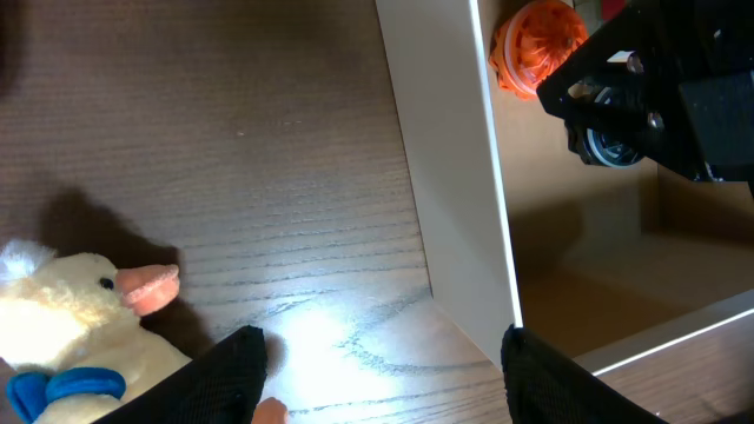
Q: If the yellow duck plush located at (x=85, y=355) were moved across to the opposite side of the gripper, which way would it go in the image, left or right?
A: Right.
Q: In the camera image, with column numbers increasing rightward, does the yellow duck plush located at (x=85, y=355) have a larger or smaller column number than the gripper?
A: Smaller.
